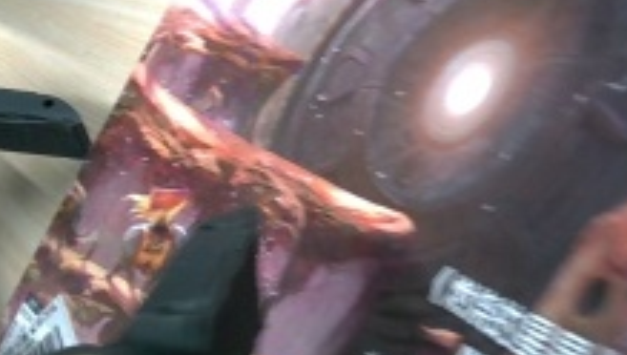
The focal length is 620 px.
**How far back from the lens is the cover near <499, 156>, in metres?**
0.121 metres

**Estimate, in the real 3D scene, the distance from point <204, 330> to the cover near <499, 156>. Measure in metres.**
0.072 metres

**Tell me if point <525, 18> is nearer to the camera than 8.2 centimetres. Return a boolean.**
false

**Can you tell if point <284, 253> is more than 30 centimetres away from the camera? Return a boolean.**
false

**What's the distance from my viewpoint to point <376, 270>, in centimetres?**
12.8 centimetres

